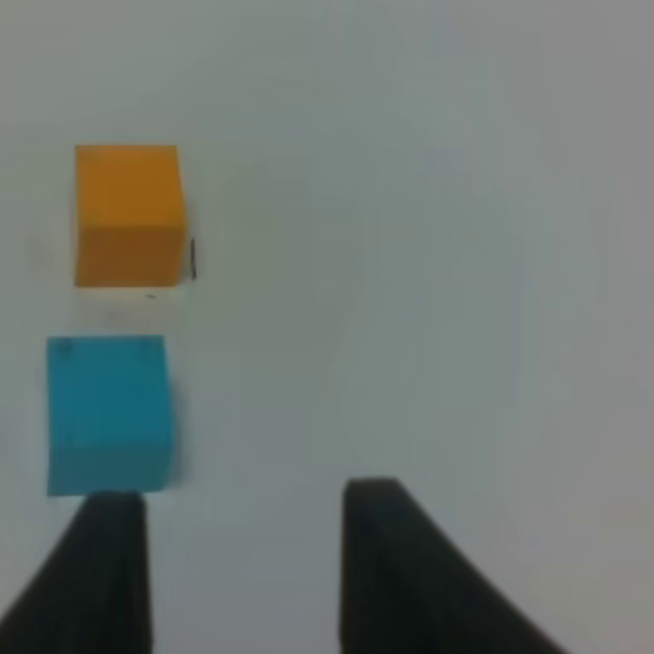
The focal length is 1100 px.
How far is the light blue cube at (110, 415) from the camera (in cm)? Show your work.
Actual size ≈ 4.2 cm
Edges: (48, 417), (175, 414)
Size in the image = √((175 − 48)² + (417 − 414)²) = 127 px
Depth = focal length × actual size ÷ size in the image = 1100 × 4.2 ÷ 127 = 36.4 cm
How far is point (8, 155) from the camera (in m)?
0.479
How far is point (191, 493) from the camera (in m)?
0.388
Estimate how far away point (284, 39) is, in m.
0.551
